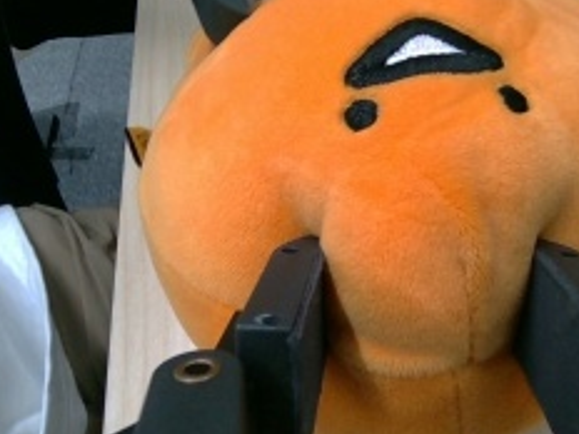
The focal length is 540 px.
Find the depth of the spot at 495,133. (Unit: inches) About 3.3 in
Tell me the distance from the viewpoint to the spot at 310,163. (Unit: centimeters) About 9.0 cm
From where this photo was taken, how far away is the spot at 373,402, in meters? About 0.089 m
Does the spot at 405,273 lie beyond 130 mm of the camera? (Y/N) N
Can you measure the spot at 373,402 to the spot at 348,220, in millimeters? About 32 mm
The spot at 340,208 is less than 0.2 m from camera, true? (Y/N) Y
